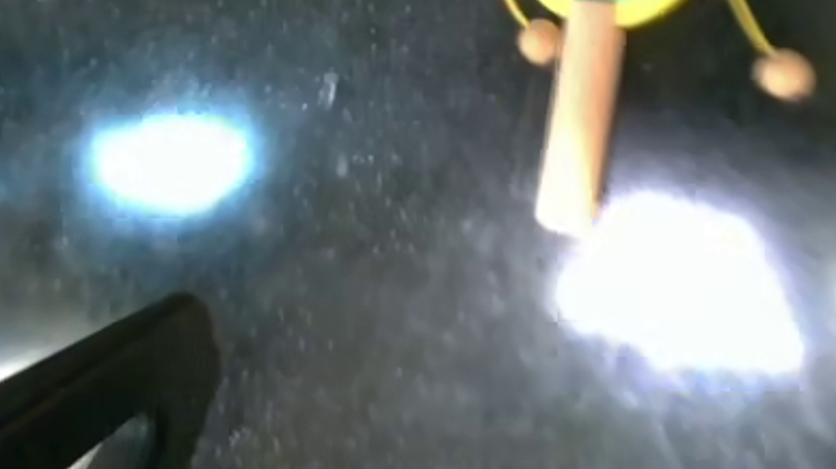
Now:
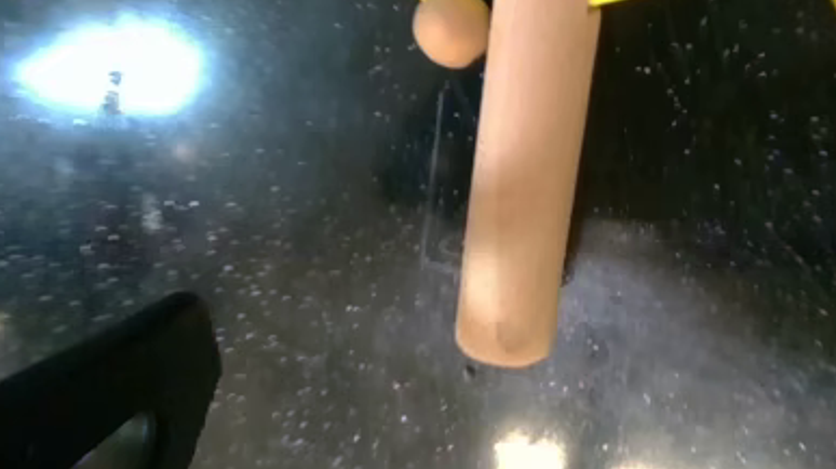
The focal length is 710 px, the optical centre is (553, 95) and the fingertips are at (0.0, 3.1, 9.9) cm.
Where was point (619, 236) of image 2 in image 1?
[632, 166]
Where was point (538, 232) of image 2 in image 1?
[586, 142]
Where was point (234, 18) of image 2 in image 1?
[409, 41]
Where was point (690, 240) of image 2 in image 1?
[674, 167]
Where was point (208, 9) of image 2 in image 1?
[394, 35]
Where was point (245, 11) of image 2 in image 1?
[416, 36]
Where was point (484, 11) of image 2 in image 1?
[558, 31]
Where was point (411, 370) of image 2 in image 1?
[502, 263]
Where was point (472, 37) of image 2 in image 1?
[551, 45]
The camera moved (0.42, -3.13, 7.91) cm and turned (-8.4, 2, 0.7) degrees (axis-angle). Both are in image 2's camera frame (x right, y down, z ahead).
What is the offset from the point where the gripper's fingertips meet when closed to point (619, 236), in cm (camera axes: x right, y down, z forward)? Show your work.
Same point in image 1: (632, 166)
Lens distortion: small
With the camera's turn undone = (632, 166) rotated by (8.4, -2, -0.7) degrees = (607, 61)
Shift in y = 61 − 236 = -175 px
Pixels from centre = 61 − 95 = -34 px
Depth = (focal length × move down − pixels from centre × move ahead) / shift = (710 × (-3.13) − (-34) × 7.91) / (-175) = (-2222.3 − (-268.94)) / (-175) = -1953.36 / (-175) = 11.2 cm
Right of the camera = (x − centre x) × depth / focal length = (619 − 553) × 11.2 / 710 = 1.0 cm
Down from the camera = (y − centre y) × depth / focal length = (236 − 95) × 11.2 / 710 = 2.2 cm
From the fingertips = (right, down, depth) − fingertips = (1.0, 2.2, 11.2) − (0.0, 3.1, 9.9) = (1.0, -0.9, 1.3) cm
Between the fingers? maybe
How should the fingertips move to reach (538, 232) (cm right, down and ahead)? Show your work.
Same point in image 1: (586, 142)
Lens distortion: small
With the camera's turn undone = (586, 142) rotated by (8.4, -2, -0.7) degrees = (561, 37)
Shift in y = 37 − 232 = -195 px
Pixels from centre = 37 − 95 = -58 px
Depth = (focal length × move down − pixels from centre × move ahead) / shift = (710 × (-3.13) − (-58) × 7.91) / (-195) = (-2222.3 − (-458.78)) / (-195) = -1763.52 / (-195) = 9.0 cm
Right of the camera = (x − centre x) × depth / focal length = (538 − 553) × 9.0 / 710 = -0.2 cm
Down from the camera = (y − centre y) × depth / focal length = (232 − 95) × 9.0 / 710 = 1.7 cm
From the fingertips = (right, down, depth) − fingertips = (-0.2, 1.7, 9.0) − (0.0, 3.1, 9.9) = (-0.2, -1.4, -0.9) cm
Between the fingers? maybe
